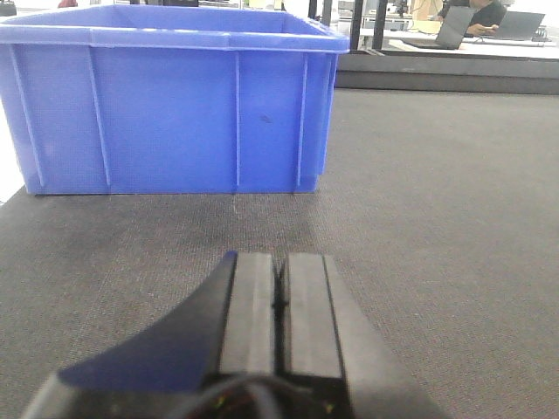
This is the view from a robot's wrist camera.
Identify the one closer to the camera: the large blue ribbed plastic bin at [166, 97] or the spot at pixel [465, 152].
the large blue ribbed plastic bin at [166, 97]
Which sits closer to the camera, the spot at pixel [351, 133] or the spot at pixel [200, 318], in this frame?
the spot at pixel [200, 318]
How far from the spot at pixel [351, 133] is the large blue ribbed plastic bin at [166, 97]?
38.3 centimeters
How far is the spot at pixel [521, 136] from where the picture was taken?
75.3 centimeters
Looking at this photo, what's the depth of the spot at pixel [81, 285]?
32.6 centimeters
